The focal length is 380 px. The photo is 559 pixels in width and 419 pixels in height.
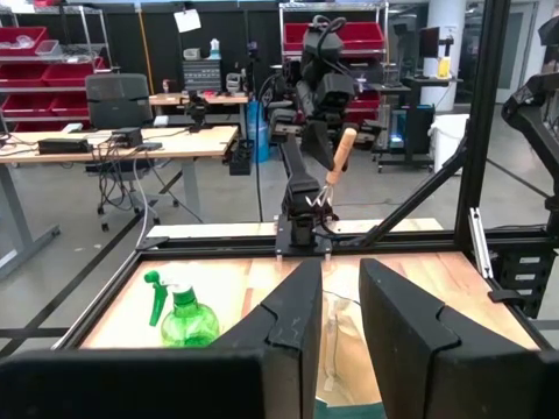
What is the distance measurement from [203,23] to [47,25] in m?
1.79

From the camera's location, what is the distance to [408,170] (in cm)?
410.7

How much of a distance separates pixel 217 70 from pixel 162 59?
71.1 cm

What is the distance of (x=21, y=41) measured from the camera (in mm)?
4469

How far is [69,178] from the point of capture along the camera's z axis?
165.41 inches

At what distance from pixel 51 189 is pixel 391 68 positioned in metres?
3.70

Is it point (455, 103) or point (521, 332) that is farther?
point (455, 103)

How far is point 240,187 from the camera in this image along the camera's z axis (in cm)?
369.2

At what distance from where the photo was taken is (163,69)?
15.848ft

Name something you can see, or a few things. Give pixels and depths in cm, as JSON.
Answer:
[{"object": "green spray bottle", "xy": [184, 314], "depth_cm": 55.0}]

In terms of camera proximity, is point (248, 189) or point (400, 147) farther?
point (400, 147)

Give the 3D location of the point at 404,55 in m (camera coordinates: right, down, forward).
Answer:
(1.402, -1.727, 4.121)

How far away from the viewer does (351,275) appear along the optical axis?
2.512 ft

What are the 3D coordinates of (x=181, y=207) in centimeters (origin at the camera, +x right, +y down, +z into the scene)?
(-81.4, -1.4, 321.7)

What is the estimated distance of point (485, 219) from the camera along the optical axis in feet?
9.38

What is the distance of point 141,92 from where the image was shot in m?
3.14

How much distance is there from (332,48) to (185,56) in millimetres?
4606

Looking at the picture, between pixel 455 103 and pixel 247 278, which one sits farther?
pixel 455 103
